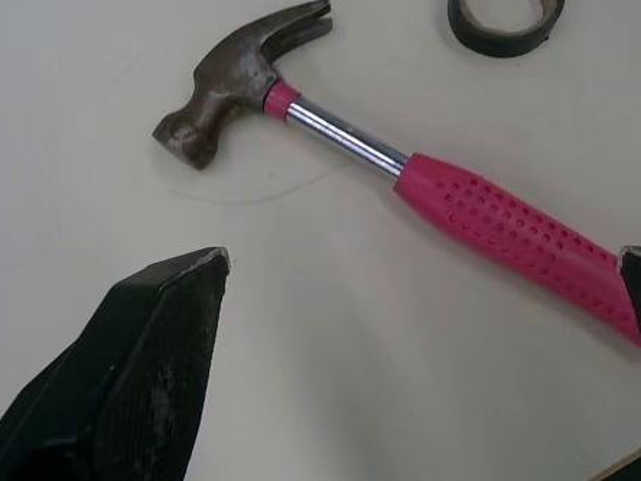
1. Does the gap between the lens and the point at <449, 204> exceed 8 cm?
Yep.
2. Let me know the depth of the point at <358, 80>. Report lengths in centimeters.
~20.4 cm.
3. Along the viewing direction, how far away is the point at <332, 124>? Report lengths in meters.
~0.190 m.
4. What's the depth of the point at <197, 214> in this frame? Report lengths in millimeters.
~202 mm.
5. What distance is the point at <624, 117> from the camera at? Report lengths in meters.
~0.191 m.
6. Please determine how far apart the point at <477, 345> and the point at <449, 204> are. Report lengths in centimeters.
~4.8 cm.
